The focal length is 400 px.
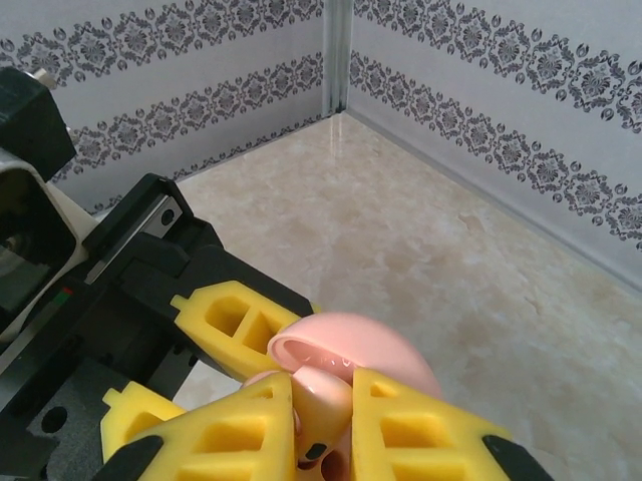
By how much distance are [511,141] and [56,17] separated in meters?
0.637

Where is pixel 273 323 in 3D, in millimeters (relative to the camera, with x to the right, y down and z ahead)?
(-14, 23, 114)

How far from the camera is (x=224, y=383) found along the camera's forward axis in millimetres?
429

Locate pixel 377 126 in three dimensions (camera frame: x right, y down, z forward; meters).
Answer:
(0.112, -0.234, 0.780)

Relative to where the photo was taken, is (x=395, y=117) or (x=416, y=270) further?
(x=395, y=117)

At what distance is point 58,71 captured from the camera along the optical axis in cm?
52.3

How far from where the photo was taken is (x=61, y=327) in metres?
0.104

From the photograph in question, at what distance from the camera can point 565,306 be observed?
1.625 ft

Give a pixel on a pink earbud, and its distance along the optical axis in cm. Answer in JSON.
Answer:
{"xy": [319, 393], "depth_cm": 8.5}

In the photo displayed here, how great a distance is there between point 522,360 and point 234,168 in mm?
520

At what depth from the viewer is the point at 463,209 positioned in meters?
0.614

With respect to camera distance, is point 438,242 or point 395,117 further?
point 395,117

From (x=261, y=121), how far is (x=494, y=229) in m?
0.480

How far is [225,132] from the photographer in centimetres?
74.6

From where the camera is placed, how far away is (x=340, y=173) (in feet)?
2.214

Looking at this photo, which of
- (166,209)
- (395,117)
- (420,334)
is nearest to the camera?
(166,209)

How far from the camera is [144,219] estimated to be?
0.432 ft

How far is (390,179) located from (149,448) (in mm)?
634
